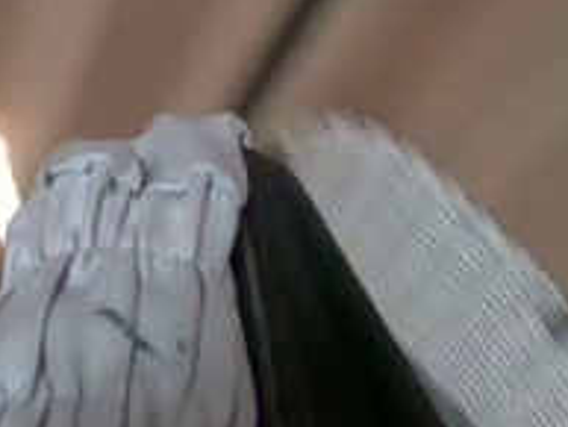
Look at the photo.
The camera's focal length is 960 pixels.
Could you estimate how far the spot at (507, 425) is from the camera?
Relative to the camera, the spot at (507, 425) sits at a depth of 73.9 cm.
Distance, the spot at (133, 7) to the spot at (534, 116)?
The real-world distance between the spot at (133, 7) and the spot at (534, 116) is approximately 38.2 cm.
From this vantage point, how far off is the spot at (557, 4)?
From the look of it, the spot at (557, 4) is 82.0 cm from the camera.
